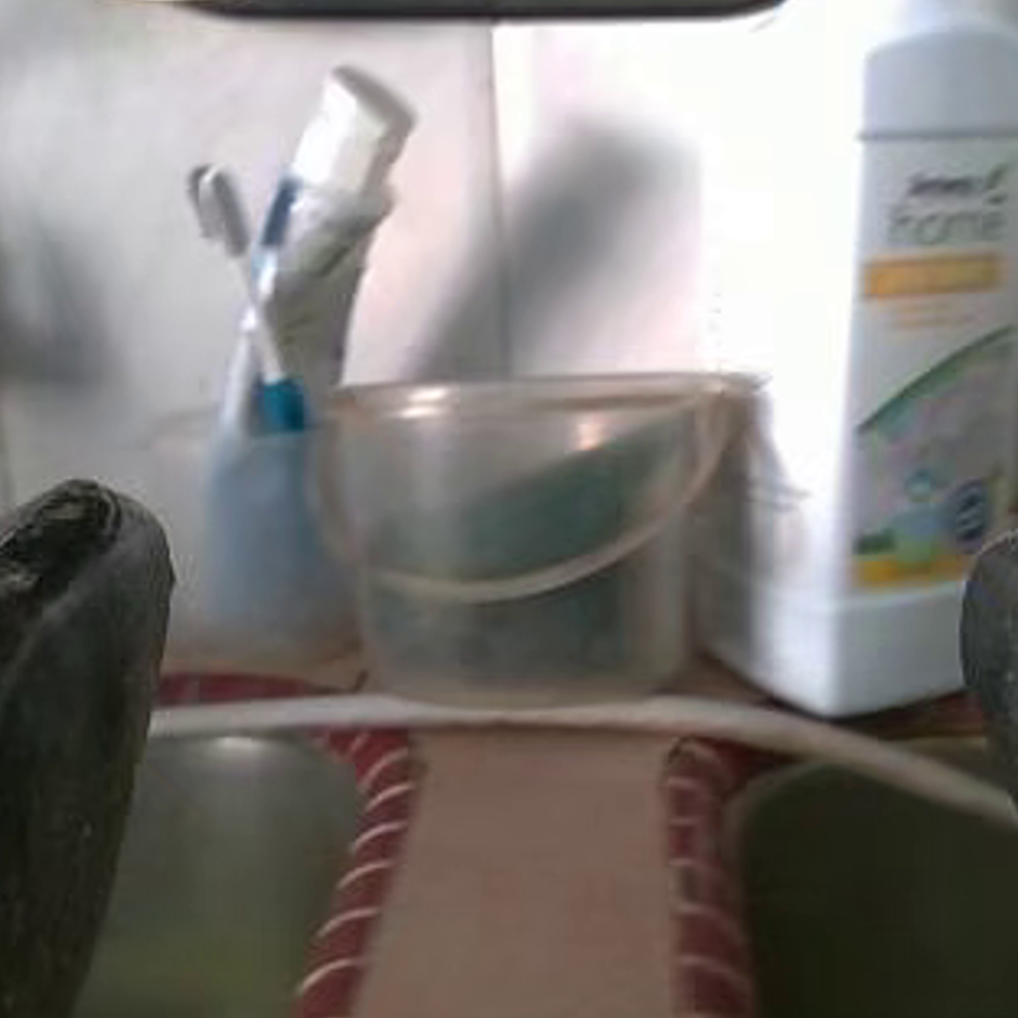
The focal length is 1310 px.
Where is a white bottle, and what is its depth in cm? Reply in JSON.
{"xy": [869, 161], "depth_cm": 34.1}
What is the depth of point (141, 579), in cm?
9.5
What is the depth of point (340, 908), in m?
0.302
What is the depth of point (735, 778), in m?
0.362
